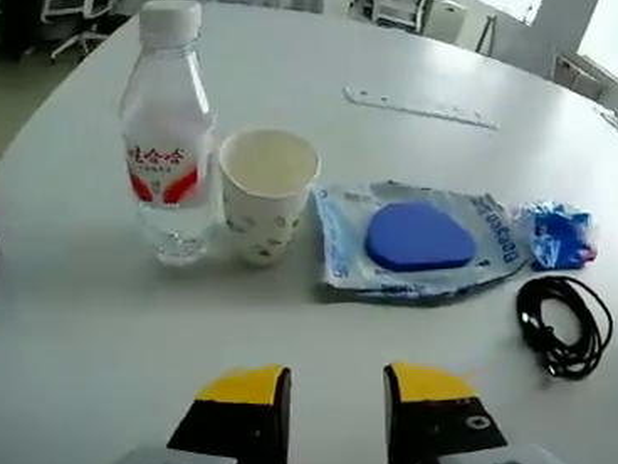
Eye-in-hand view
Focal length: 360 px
The distance between the lens and the paper cup located at (269, 168) is 26 cm.
Taking its longest dimension, the paper cup located at (269, 168) measures about 9 cm.
The estimated width of the paper cup located at (269, 168) is 5 cm.
